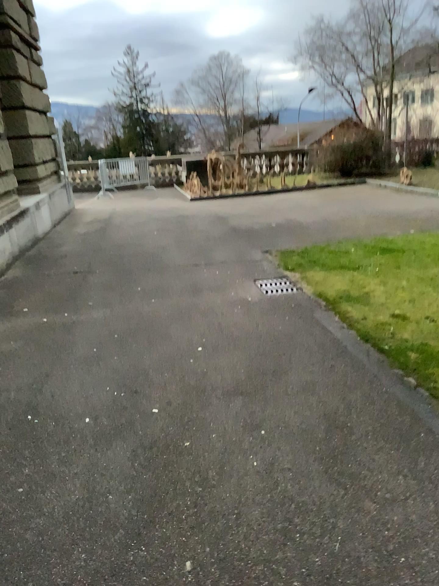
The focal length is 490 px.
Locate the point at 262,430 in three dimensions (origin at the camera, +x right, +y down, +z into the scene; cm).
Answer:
(23, 75, 254)

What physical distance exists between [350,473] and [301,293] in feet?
8.43

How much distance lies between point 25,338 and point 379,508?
9.54 ft

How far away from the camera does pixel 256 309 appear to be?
4.29 m

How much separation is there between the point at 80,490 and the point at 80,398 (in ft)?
2.75

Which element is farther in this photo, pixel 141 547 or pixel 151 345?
pixel 151 345

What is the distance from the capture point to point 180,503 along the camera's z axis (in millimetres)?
2064

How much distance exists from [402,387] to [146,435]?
59.5 inches

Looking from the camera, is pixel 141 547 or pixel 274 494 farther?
pixel 274 494

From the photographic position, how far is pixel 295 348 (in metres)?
3.49

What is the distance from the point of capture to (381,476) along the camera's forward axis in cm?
216

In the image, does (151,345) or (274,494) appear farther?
(151,345)

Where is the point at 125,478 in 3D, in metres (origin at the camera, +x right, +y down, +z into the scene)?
(-0.42, 0.88, 2.23)

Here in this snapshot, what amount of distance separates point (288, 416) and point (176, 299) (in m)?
2.19

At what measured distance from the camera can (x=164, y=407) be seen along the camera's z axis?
281cm

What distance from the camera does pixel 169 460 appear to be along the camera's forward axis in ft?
7.68

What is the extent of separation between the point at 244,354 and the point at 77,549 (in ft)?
5.92

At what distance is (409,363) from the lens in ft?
10.1

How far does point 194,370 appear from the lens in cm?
323

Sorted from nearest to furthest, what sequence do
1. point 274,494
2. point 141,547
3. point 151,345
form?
point 141,547, point 274,494, point 151,345

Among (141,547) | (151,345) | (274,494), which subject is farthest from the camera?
(151,345)

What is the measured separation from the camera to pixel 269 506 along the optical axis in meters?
2.02

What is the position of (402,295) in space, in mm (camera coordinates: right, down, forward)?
(1604, 76, 4242)
